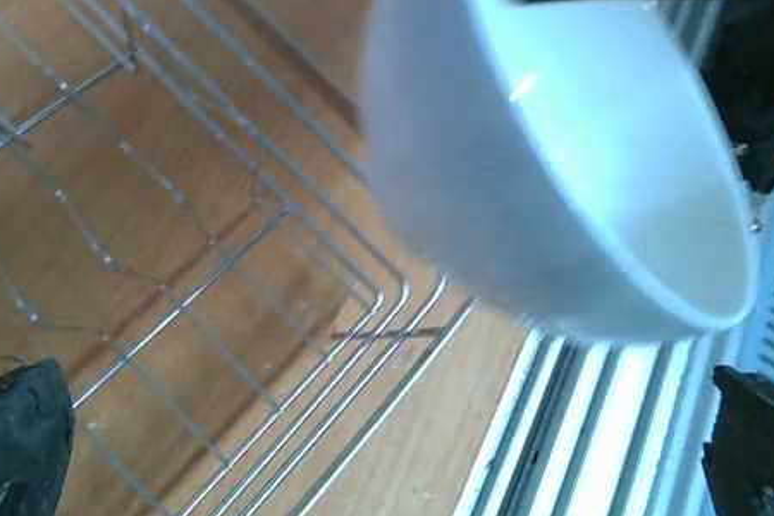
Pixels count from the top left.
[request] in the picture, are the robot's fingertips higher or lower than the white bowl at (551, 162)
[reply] The robot's fingertips are lower in the picture.
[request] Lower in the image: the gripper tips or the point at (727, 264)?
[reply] In the image, the gripper tips appear lower than the point at (727, 264).
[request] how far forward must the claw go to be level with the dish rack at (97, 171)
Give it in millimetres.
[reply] Something like 224 millimetres.
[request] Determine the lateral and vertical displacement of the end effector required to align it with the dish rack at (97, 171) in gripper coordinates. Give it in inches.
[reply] The alignment correction needed for the dish rack at (97, 171) in gripper coordinates is 5.7 inches to the left and 2.9 inches down.
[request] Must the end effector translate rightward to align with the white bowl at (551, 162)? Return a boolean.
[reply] true
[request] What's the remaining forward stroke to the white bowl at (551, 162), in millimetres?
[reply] The white bowl at (551, 162): 28 millimetres.
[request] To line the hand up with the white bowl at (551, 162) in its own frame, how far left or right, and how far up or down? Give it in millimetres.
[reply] You'd move 27 millimetres to the right and 26 millimetres up.
